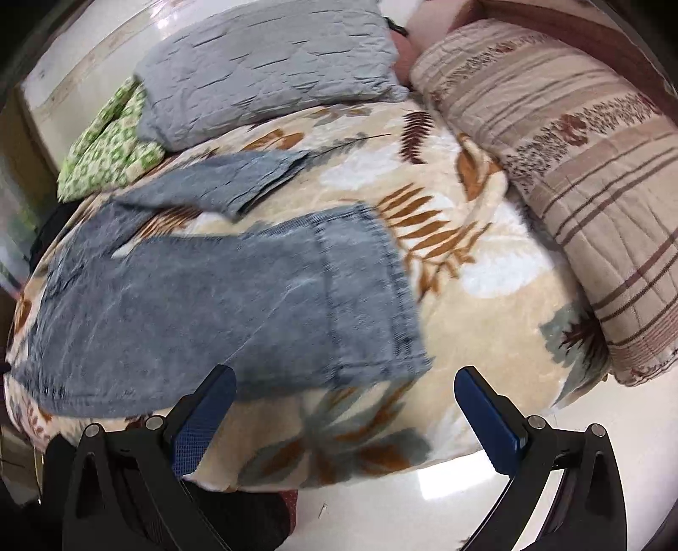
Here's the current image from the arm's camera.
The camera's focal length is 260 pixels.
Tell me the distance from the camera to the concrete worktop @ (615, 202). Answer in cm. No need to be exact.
The camera can't see the concrete worktop from here.
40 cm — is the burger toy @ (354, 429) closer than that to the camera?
I can't see the burger toy here.
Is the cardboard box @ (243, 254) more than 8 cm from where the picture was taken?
This image doesn't seem to have a cardboard box in it.
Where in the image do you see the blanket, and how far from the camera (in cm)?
(487, 305), 18 cm
